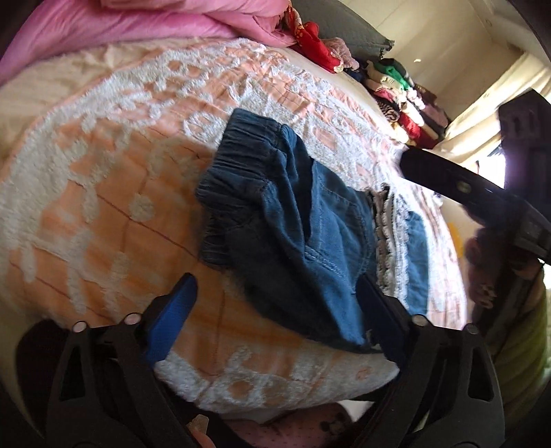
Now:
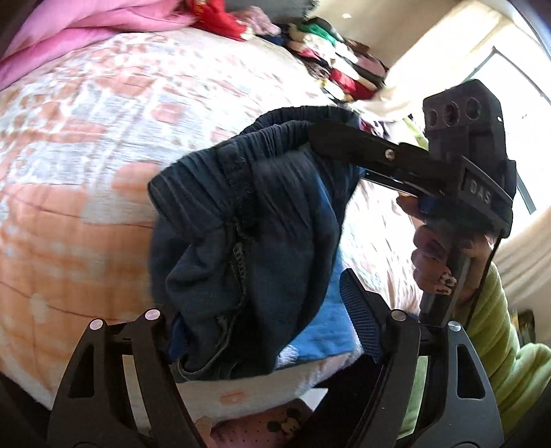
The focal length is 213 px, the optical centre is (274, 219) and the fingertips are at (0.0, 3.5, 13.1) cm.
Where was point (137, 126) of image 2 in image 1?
[309, 143]
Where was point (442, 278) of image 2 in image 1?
[487, 292]
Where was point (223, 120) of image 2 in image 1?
[359, 157]
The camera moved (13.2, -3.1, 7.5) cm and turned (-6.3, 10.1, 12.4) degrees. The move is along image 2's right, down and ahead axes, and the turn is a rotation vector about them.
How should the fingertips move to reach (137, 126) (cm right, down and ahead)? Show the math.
In image 1: (309, 143)
Lens distortion: too large to triangulate
Depth by eye ~ 19.0 cm
Right of the camera ~ -15.8 cm
Down from the camera ~ -10.7 cm
From the fingertips = (right, down, depth) - fingertips = (-15.8, -10.7, 19.0) - (0.0, 3.5, 13.1) = (-15.8, -14.2, 5.9) cm
Between the fingers? no
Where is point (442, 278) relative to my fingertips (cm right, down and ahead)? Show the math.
In image 1: (487, 292)
Lens distortion: noticeable, but triangulation still works here
Corrected for the turn = (487, 292) rotated by (6.3, -10.1, -12.4) degrees = (426, 223)
Disparity in y = 223 - 278 = -55 px
Pixels from centre = 223 - 219 = 4 px
Depth = (focal length * move down - pixels from centre * move ahead) / disparity = (213 * (-3.1) - 4 * 7.5) / (-55) = (-660.3 - 30) / (-55) = -690.3 / (-55) = 12.6 cm
Right of the camera ~ 13.4 cm
Down from the camera ~ 4.6 cm
From the fingertips = (right, down, depth) - fingertips = (13.4, 4.6, 12.6) - (0.0, 3.5, 13.1) = (13.4, 1.1, -0.5) cm
Between the fingers? no
